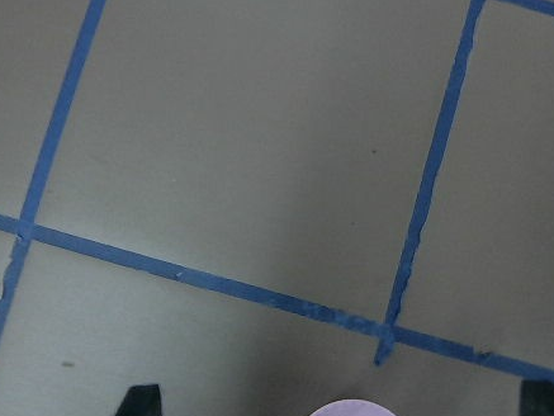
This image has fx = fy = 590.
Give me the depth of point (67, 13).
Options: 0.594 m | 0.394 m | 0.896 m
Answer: 0.394 m
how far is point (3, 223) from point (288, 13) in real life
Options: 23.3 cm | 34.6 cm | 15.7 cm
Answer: 23.3 cm
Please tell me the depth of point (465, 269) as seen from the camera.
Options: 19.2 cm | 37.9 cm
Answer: 37.9 cm
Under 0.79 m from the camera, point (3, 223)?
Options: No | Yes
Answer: Yes
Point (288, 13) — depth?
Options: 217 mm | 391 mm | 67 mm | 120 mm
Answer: 391 mm
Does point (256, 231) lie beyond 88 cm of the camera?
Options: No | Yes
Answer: No
